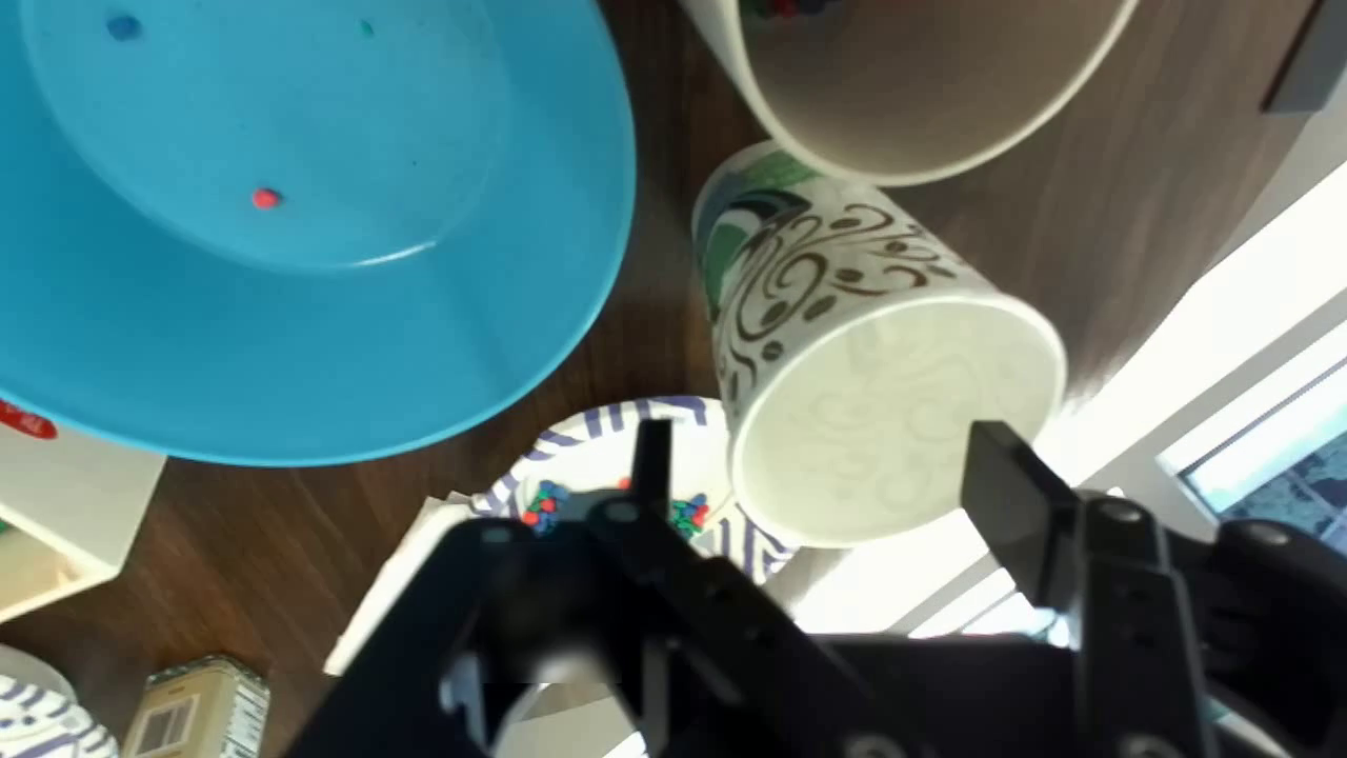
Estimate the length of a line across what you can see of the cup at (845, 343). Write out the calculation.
Physical size ≈ 8.1 cm
Endpoints: (734, 488), (930, 233)
Size in pixels = √((930 - 734)² + (488 - 233)²) = 322 px
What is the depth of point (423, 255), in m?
0.253
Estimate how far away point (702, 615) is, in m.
0.090
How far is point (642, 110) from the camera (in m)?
0.243
